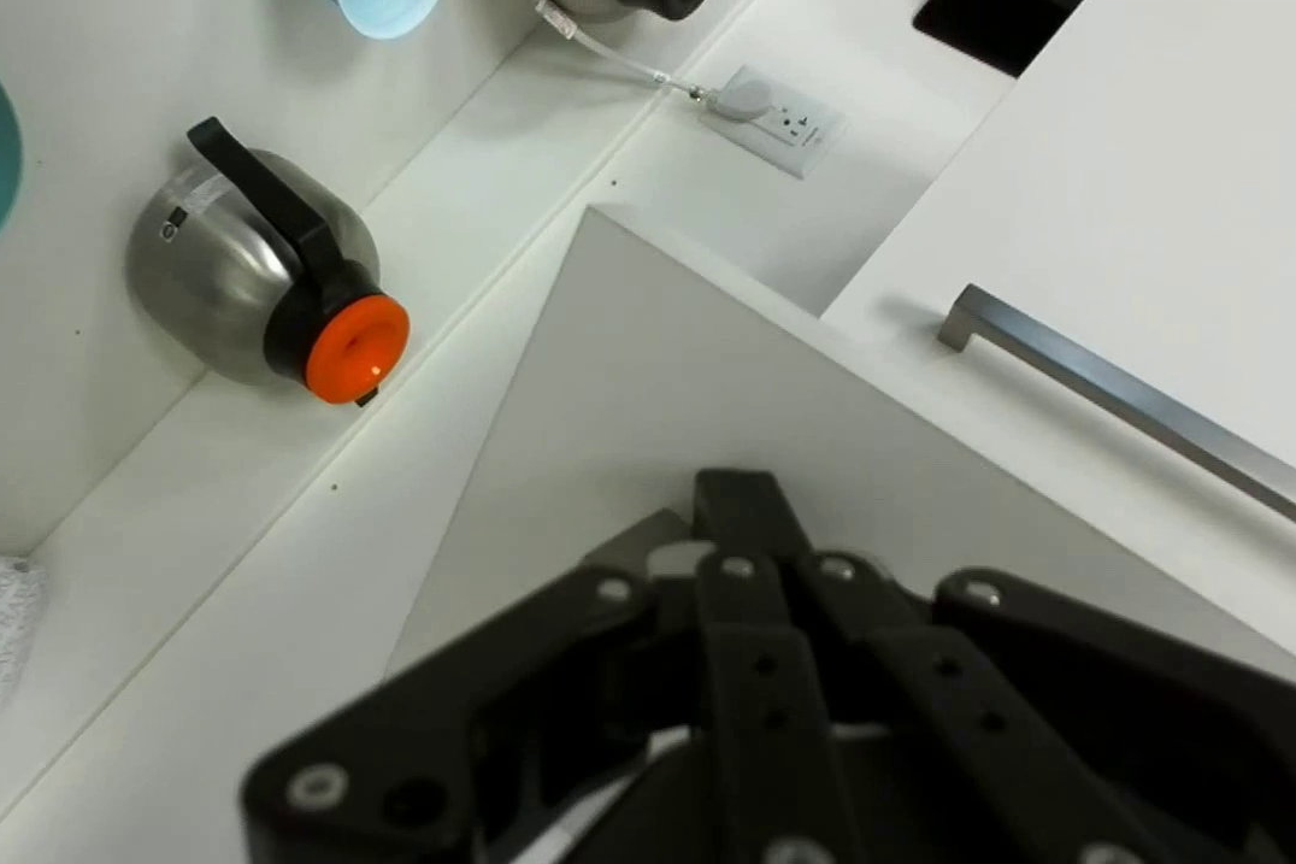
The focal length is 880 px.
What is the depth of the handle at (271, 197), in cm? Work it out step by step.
Real size ≈ 13.0 cm
Opposite edges: (207, 120), (333, 272)
Size in pixels = sqrt((333 - 207)^2 + (272 - 120)^2) = 197 px
Distance from the camera = focal length * real size / size in pixels = 880 * 13.0 / 197 = 58.1 cm
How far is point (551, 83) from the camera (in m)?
0.84
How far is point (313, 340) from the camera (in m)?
0.60
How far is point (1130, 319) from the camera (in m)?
0.39
